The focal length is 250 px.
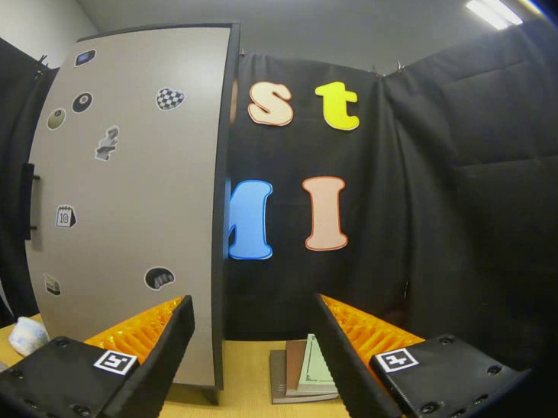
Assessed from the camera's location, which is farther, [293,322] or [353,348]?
[293,322]

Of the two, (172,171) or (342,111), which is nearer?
(172,171)

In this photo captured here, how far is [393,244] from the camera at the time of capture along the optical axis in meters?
0.82

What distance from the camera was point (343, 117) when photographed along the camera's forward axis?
926mm

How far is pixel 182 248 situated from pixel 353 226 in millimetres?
681

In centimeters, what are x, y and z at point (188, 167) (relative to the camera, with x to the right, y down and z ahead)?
(-13.4, -7.0, 33.8)

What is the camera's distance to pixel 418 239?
2.372ft

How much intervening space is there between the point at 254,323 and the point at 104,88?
93.1 centimetres

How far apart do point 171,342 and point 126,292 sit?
0.32 metres

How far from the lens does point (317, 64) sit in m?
0.95

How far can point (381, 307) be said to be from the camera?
2.559 feet

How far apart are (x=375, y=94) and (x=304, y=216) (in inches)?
28.34

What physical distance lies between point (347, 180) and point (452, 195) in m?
0.40

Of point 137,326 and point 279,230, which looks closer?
point 137,326

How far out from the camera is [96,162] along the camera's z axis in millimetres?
313

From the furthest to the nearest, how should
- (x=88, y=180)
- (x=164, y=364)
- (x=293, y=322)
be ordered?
(x=293, y=322) → (x=88, y=180) → (x=164, y=364)

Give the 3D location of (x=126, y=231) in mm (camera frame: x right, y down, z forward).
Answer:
(-236, 43, 324)

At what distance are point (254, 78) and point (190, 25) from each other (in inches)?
24.03

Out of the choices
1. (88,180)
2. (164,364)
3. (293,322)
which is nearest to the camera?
(164,364)

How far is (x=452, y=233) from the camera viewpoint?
2.042 feet

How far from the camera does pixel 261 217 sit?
845 mm

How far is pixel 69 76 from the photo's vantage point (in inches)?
11.67

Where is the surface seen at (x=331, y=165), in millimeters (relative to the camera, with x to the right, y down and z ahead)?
(203, -186, 896)
